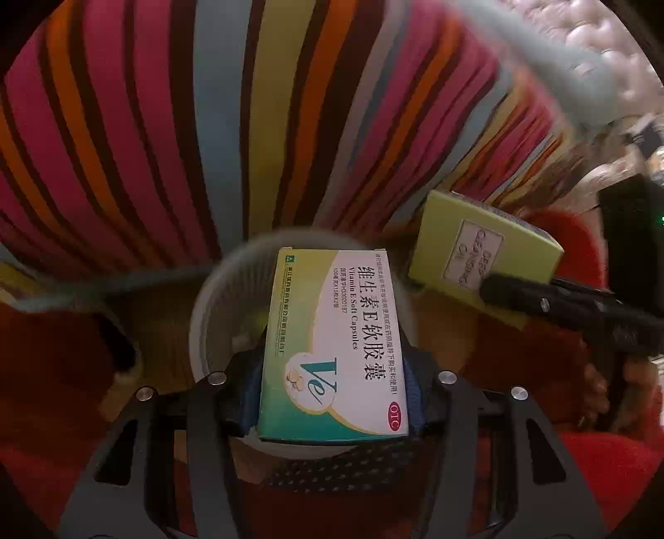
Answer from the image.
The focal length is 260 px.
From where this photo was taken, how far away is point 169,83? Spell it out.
Ten centimetres.

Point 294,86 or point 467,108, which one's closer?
Point 294,86.

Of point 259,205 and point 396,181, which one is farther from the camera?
Point 396,181.

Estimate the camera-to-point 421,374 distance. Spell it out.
Eight centimetres.

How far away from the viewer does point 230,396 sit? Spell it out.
Seven centimetres.

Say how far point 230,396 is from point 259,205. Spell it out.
Twenty-one centimetres.

